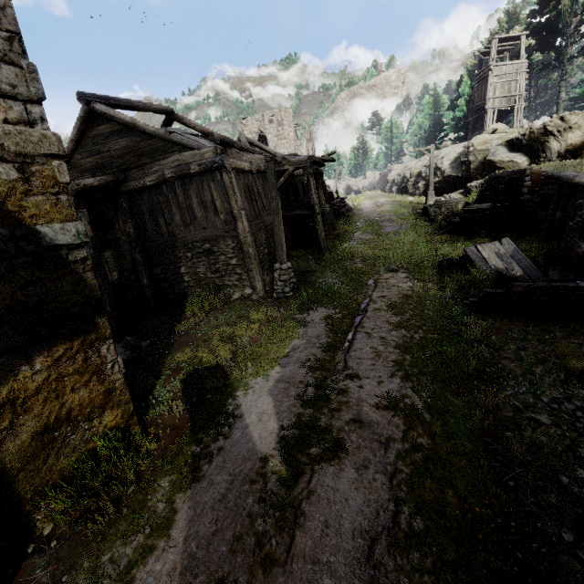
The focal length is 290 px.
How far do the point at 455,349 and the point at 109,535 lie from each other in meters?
7.25

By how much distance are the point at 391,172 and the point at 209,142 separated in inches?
1517

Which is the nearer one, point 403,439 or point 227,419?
point 403,439

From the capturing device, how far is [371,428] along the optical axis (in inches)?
200

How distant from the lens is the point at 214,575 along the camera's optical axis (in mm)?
3506

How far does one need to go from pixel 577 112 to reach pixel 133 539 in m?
30.2

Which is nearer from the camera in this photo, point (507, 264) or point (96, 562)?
point (96, 562)

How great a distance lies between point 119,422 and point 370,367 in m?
5.18

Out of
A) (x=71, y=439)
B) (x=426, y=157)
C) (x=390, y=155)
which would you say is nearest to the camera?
(x=71, y=439)

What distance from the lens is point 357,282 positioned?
430 inches

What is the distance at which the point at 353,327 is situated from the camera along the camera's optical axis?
836cm

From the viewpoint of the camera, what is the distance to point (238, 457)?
4891 mm

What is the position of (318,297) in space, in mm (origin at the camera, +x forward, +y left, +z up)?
(10031, -925, -204)

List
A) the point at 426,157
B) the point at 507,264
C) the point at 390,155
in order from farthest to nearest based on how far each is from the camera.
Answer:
the point at 390,155, the point at 426,157, the point at 507,264

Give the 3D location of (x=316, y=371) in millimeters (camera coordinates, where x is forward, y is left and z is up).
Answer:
(6727, -557, -1839)

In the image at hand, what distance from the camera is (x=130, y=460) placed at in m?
5.27

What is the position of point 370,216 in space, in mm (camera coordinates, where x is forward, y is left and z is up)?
(23062, -6234, 5946)

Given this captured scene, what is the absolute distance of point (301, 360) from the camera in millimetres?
7148

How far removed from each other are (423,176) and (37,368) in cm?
3538

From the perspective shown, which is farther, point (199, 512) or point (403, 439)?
point (403, 439)

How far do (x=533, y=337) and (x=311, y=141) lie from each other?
128 ft

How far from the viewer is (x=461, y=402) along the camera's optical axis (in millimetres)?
5465

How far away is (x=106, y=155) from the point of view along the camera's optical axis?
11.7 metres
